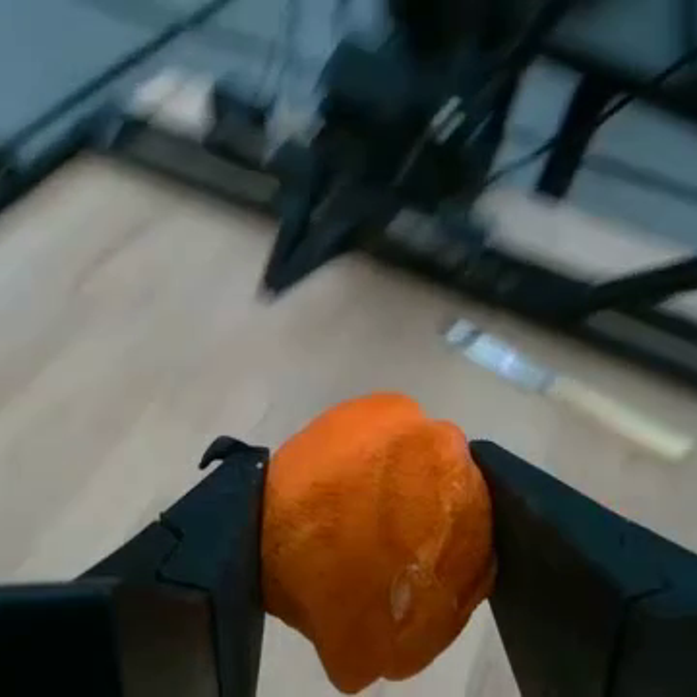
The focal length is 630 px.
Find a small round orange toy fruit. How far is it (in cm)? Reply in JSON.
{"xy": [376, 502], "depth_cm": 8.2}
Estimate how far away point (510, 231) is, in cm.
61.8
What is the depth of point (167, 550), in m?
0.068
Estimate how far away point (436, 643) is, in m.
0.083
